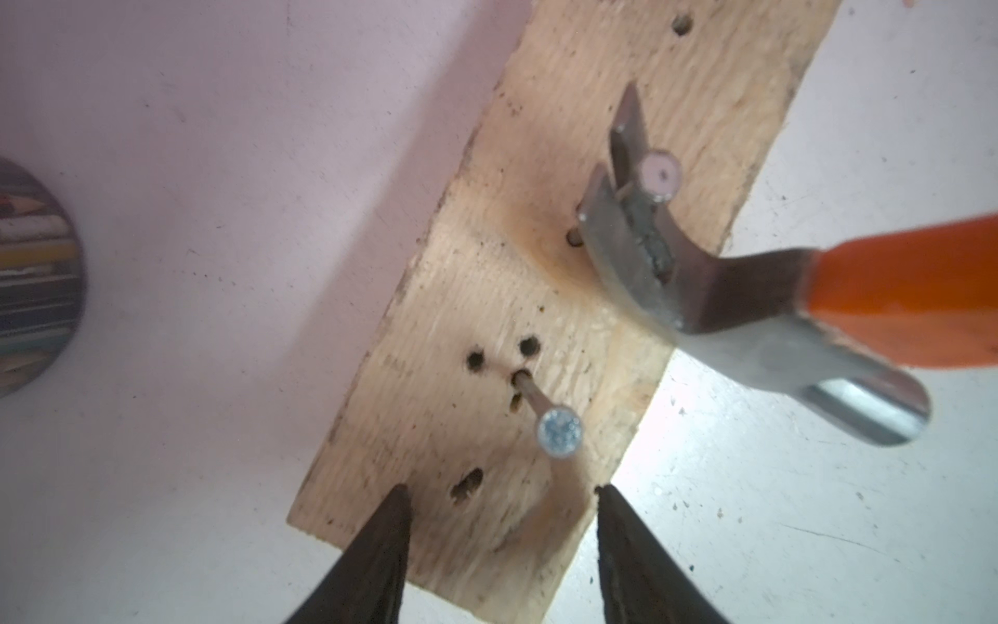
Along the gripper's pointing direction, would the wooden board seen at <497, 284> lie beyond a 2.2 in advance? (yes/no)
No.
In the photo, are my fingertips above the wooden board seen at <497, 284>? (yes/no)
No.
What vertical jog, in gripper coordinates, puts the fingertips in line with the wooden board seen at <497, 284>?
1.9 in up.
